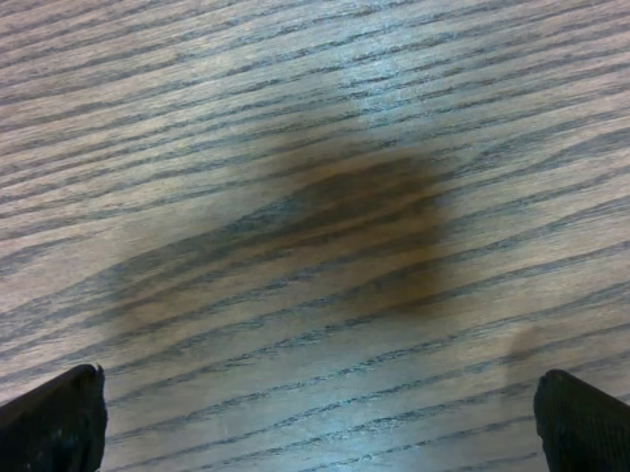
1. The point at x=502, y=265 — depth? (in inches) Digits only.
4.1
2. From where this photo was taken, how far away is the point at x=278, y=71? (in inches) Digits only.
4.0
3. Judging from the image, how far is the point at x=139, y=168 from the point at x=66, y=193? (in inches) Digits only.
0.8
4. How far does the camera sit from the point at x=66, y=193? (in inches) Digits only.
4.4
5. Tell me the distance from the camera to the point at x=355, y=133. (in inches) Digits only.
4.0
6. Where along the depth axis is the point at x=292, y=226, counting from the camera? (in inches) Digits only.
4.2
